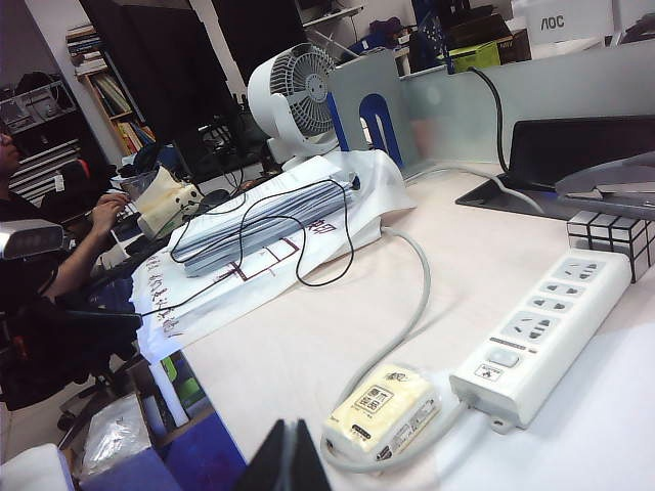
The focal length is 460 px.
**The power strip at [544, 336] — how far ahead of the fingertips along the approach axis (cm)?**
20.4 cm

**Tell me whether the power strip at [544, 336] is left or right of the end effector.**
right

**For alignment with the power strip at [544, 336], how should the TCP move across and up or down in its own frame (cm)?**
right by 16.3 cm and down by 16.0 cm

